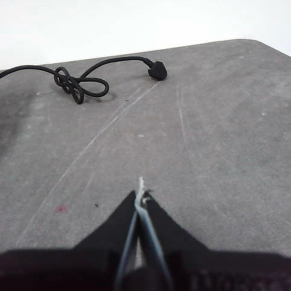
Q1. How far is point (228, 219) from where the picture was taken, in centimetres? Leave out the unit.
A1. 25.5

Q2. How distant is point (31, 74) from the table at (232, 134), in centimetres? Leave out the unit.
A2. 47.9

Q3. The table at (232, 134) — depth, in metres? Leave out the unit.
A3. 0.368

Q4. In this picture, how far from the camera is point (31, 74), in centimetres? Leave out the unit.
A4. 62.5

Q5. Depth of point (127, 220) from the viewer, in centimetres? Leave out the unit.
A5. 9.5

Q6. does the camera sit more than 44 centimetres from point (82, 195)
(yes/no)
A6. No.

